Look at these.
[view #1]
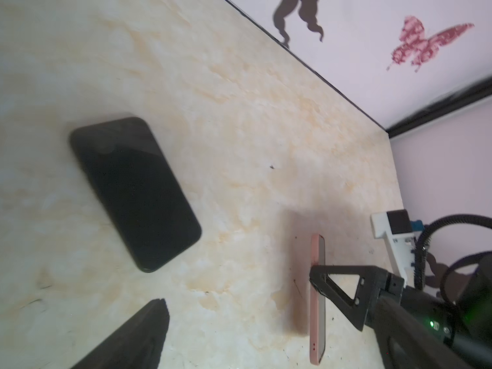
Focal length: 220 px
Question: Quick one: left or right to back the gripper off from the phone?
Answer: right

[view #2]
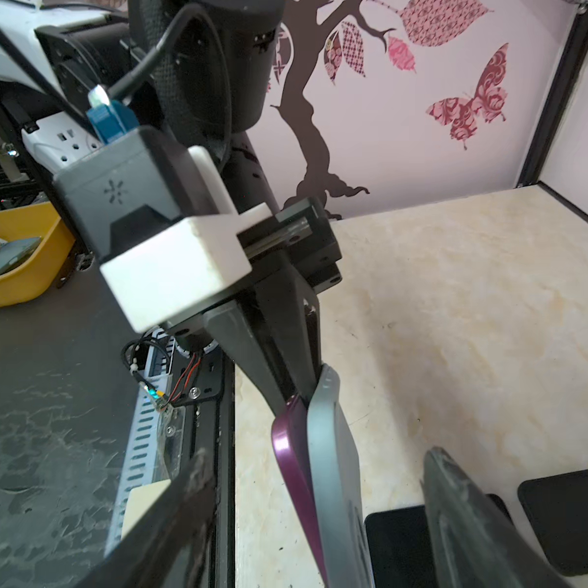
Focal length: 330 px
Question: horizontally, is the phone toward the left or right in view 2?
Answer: right

